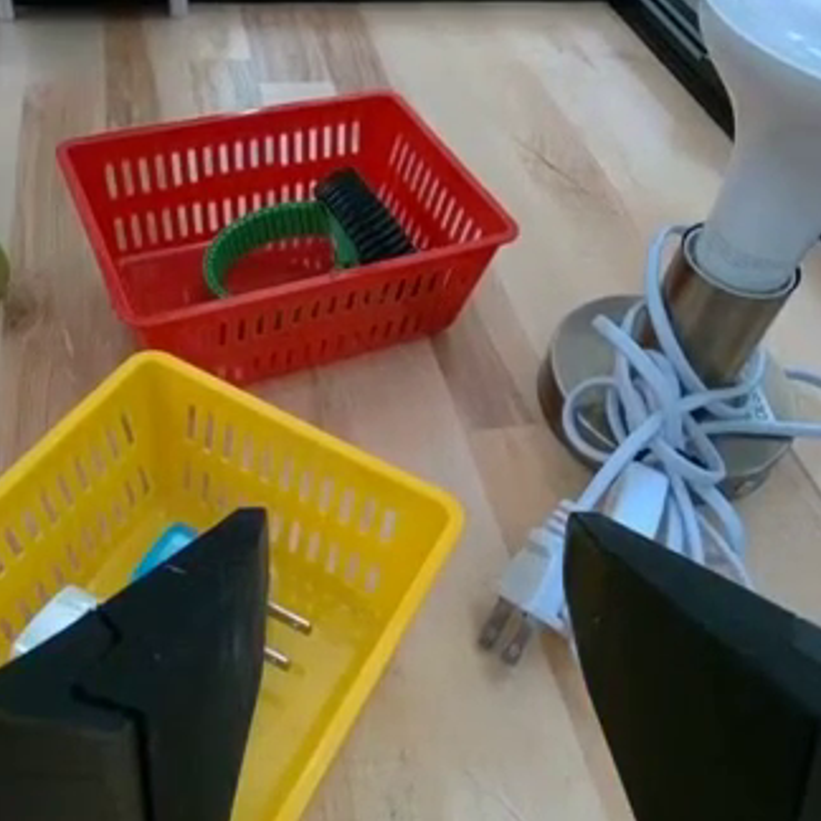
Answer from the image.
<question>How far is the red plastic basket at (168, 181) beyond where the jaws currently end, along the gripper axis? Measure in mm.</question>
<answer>268</answer>
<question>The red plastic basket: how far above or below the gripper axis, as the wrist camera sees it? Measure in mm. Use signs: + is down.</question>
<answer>-22</answer>
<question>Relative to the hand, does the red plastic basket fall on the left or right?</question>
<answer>left</answer>
